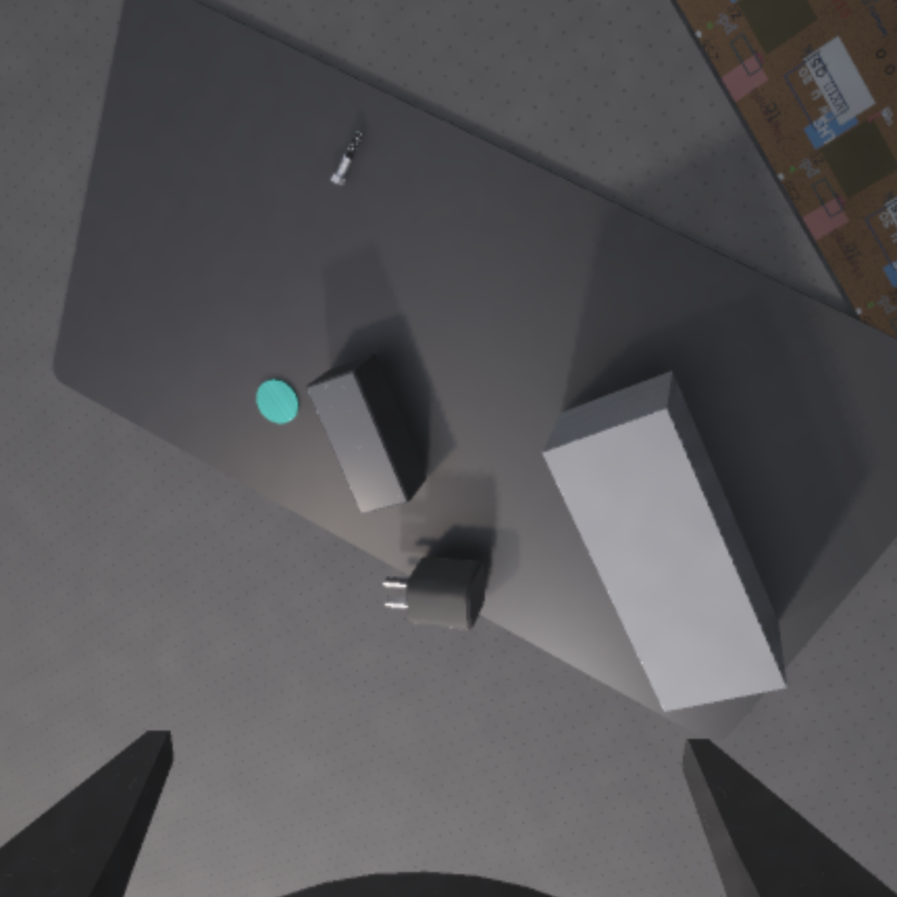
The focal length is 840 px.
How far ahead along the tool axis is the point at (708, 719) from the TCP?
0.236 m.
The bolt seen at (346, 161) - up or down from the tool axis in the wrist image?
Up.
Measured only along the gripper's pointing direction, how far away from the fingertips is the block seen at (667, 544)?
0.194 m.
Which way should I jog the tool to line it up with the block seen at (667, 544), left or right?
Right.
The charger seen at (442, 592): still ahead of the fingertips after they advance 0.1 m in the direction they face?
Yes.
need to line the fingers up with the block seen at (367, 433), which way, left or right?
Left.
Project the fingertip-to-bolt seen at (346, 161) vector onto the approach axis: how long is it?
0.286 m.
